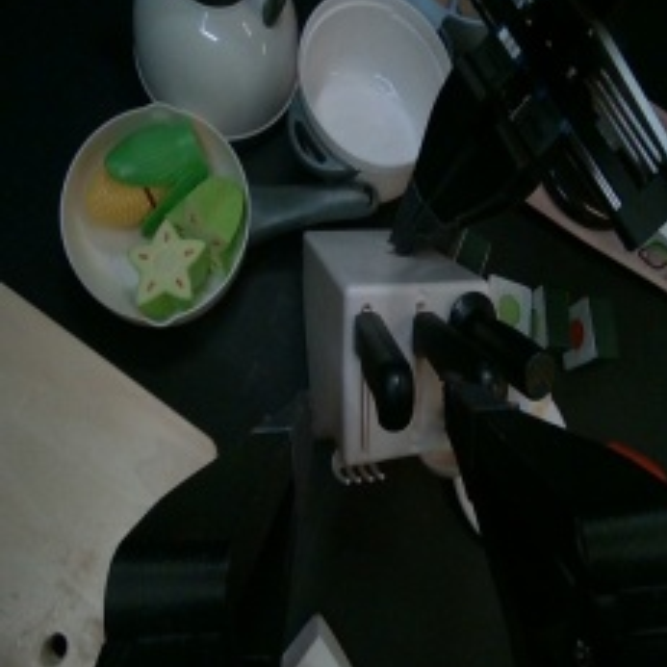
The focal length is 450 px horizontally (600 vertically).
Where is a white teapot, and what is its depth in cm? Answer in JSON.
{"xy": [215, 21], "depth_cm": 28.7}
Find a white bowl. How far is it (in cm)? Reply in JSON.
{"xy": [376, 79], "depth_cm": 36.4}
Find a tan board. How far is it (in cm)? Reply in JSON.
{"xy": [64, 498], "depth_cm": 17.1}
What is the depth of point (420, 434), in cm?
20.5
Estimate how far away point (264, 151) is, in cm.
33.7
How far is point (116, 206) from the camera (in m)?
0.276
